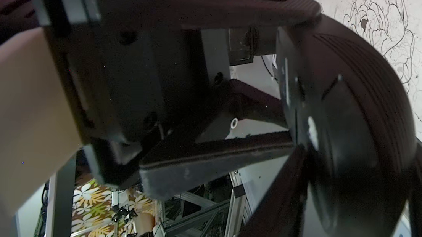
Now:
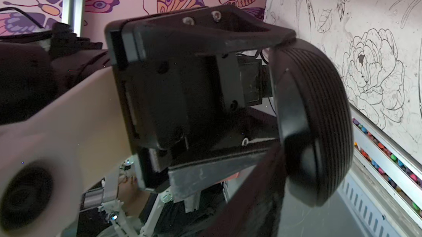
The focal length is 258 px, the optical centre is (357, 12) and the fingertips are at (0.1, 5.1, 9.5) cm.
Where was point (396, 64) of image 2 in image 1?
[405, 34]
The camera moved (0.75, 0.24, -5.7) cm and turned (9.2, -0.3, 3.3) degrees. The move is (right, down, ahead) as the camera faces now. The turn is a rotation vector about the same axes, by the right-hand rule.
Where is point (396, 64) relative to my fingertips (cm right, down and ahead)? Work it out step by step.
In image 1: (405, 34)
Lens distortion: small
Corrected for the turn = (405, 34) rotated by (-9.2, 0.3, -3.3) degrees = (410, 74)
Parallax in x = 410 - 396 = 14 px
Pixels from centre = 410 - 357 = 53 px
Depth = (focal length * move right - pixels from centre * move ahead) / parallax = (258 * 0.75 - 53 * (-5.7)) / 14 = (193.5 - (-302.1)) / 14 = 495.6 / 14 = 35.4 cm
Right of the camera ~ 5.4 cm
Down from the camera ~ 6.7 cm
Offset = (right, down, depth) - fingertips = (5.4, 6.7, 35.4) - (0.1, 5.1, 9.5) = (5.3, 1.6, 25.9) cm
Between the fingers? no
